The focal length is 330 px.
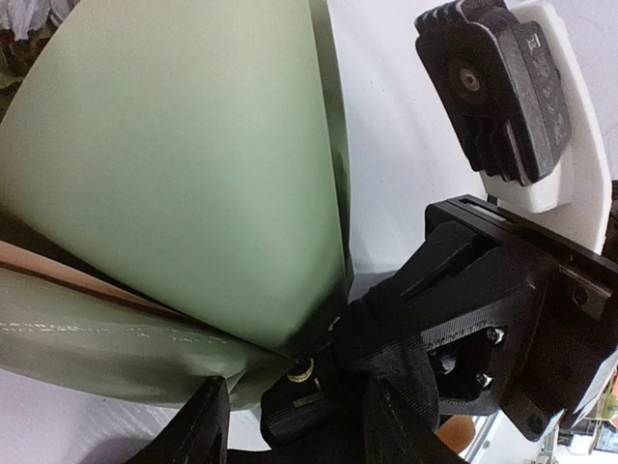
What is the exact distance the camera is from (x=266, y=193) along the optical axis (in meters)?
0.077

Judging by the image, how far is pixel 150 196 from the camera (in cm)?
6.8

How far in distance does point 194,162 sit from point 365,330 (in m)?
0.068

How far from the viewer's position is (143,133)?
6.1 centimetres

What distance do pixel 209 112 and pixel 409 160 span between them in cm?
20.5

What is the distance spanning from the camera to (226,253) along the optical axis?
81 millimetres

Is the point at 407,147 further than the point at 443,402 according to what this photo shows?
Yes

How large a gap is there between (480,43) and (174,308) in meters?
0.106

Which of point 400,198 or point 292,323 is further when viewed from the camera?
point 400,198

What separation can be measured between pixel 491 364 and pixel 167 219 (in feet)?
0.344

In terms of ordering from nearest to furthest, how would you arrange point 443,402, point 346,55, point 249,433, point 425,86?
point 443,402
point 249,433
point 346,55
point 425,86

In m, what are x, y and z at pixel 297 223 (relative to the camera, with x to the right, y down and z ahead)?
(-0.001, -0.001, 0.087)

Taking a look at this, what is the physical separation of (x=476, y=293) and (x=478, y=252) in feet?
0.090

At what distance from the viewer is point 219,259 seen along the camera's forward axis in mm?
81

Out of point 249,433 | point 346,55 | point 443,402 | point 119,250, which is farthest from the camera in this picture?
point 346,55

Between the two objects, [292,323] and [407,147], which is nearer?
[292,323]

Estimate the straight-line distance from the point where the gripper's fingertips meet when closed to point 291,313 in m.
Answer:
0.026

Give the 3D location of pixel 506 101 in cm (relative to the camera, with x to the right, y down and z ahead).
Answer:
(5.2, -3.2, 6.8)

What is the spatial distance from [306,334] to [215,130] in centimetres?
7.5

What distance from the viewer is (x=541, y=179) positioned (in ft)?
0.244

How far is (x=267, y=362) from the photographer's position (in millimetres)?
106

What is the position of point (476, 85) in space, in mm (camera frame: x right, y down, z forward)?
(47, -38, 75)

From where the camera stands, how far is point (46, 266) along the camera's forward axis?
2.49 inches

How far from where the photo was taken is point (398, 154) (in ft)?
0.760

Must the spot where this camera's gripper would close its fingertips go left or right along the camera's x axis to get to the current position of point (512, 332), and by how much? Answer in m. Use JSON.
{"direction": "right", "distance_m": 0.063}

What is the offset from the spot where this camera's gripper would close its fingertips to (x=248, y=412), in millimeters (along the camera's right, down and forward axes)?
(-28, 46, 59)

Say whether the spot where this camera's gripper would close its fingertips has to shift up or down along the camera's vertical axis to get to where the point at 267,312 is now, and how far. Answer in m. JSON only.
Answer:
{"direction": "up", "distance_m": 0.026}
